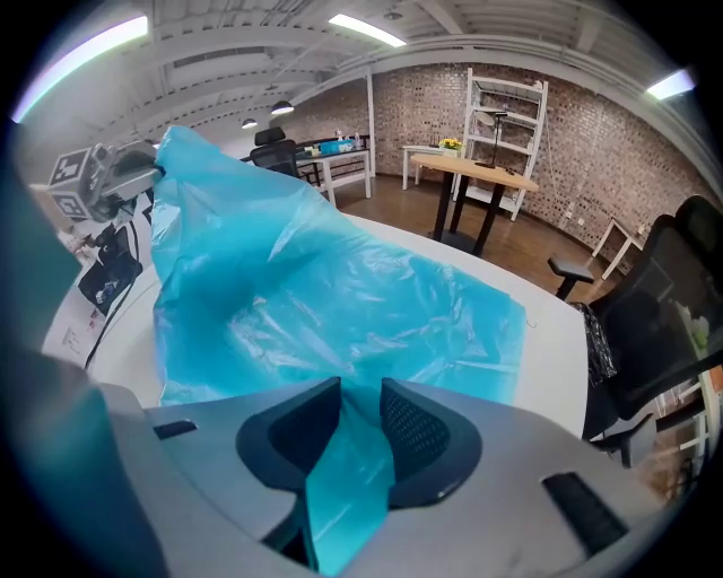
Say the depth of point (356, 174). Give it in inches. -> The depth is 136.7in.
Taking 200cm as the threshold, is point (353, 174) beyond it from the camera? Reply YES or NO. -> YES
